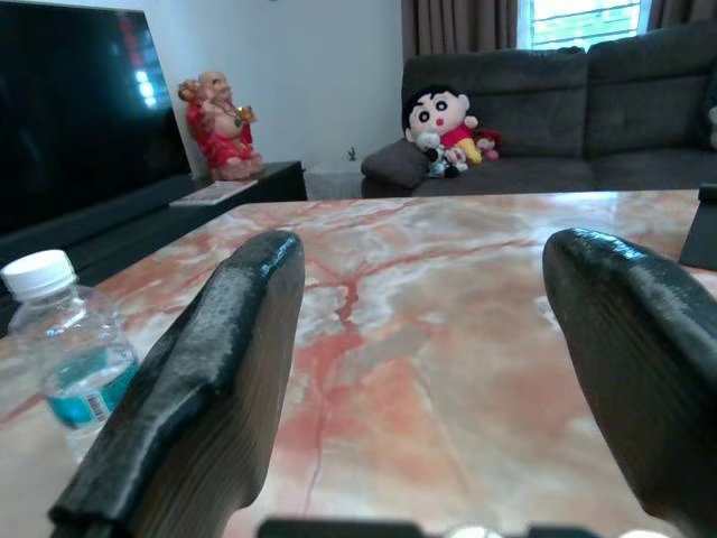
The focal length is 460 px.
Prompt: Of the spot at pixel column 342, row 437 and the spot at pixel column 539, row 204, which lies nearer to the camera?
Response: spot at pixel column 342, row 437

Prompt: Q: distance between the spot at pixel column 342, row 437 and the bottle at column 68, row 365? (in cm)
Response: 15.9

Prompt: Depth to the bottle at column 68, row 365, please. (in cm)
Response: 24.6

